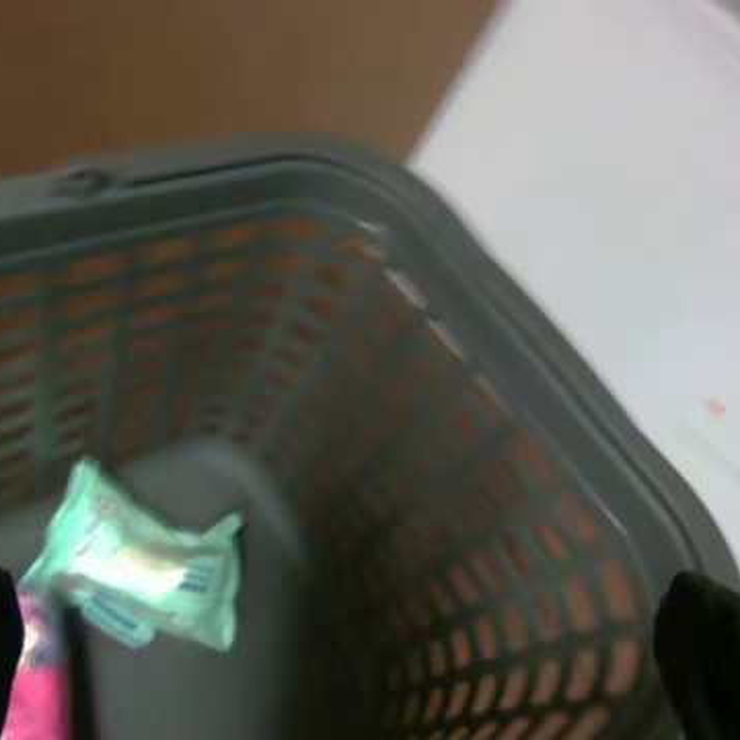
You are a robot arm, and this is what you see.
Which side would I find the green packet at (136, 560) on relative to my fingers, left or right? Reply in plain English.
Pretty sure it's left.
If we only count the gripper's forward direction, how far is the green packet at (136, 560) from the fingertips? Reply in plain English.
Around 23.3cm forward.
